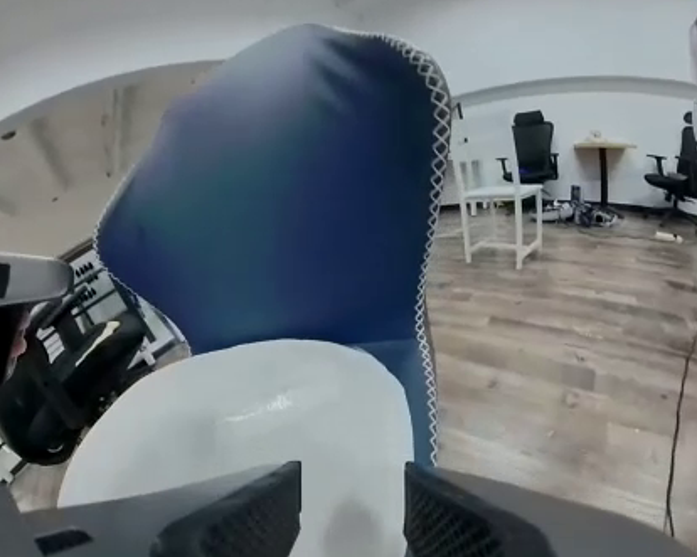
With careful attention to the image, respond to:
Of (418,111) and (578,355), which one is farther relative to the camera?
(578,355)

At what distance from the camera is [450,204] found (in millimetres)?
3298

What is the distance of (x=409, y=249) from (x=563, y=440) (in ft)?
1.981

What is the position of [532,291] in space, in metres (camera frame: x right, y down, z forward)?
(0.817, 0.026, 0.989)

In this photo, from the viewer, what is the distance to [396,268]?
0.736 feet

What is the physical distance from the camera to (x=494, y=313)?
929 millimetres

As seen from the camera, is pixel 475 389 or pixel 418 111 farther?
pixel 475 389

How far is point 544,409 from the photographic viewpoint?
482 mm

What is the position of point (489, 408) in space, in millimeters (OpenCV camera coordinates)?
(371, 324, 549)

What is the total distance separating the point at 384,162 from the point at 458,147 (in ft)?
4.329

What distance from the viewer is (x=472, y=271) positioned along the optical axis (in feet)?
4.410

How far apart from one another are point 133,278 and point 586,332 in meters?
1.200

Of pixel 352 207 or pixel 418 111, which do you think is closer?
pixel 418 111

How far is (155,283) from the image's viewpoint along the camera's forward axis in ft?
1.047

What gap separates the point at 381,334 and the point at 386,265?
0.076 meters

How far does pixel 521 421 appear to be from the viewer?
0.479 m

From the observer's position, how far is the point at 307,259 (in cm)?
24.6
